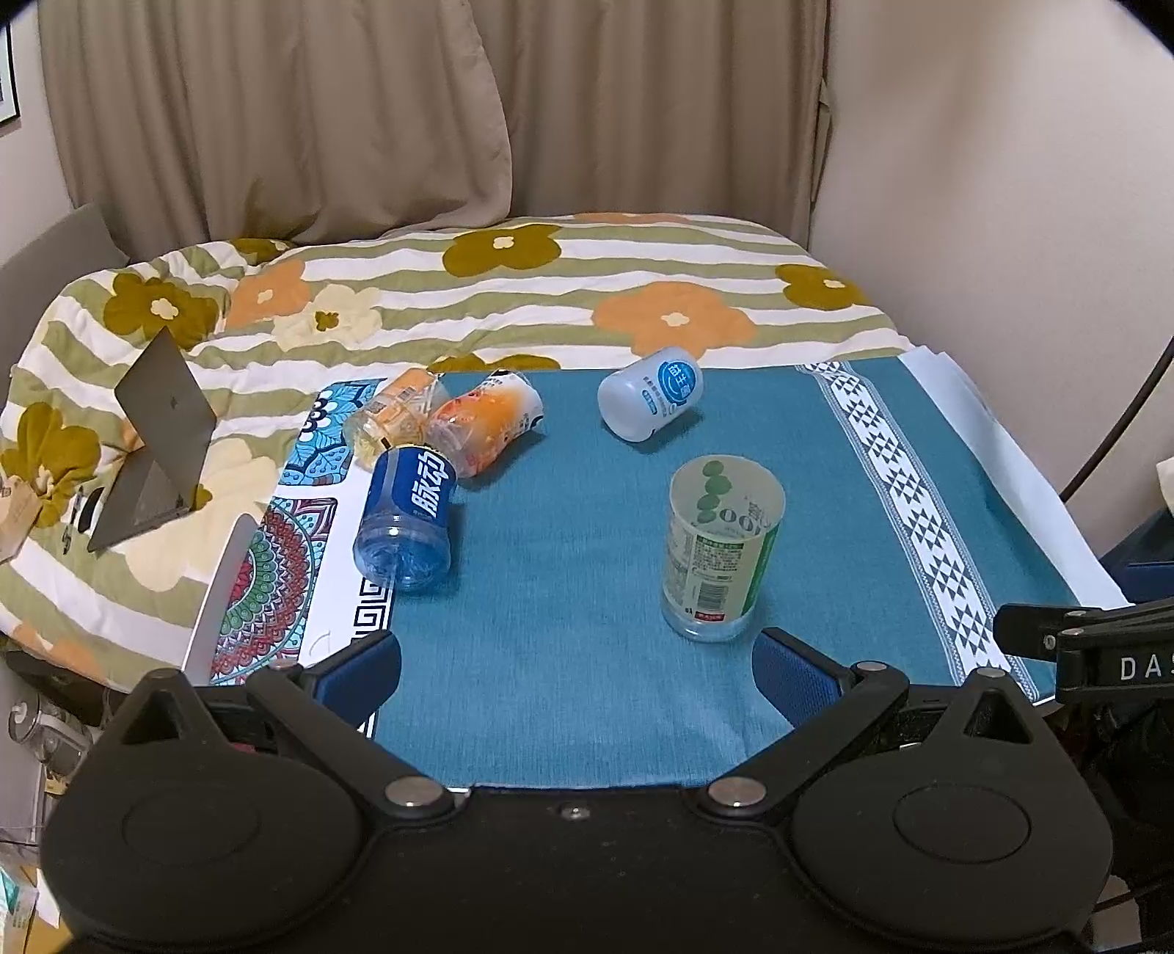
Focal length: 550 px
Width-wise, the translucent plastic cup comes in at 5.5 cm.
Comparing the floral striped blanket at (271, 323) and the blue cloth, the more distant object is the floral striped blanket.
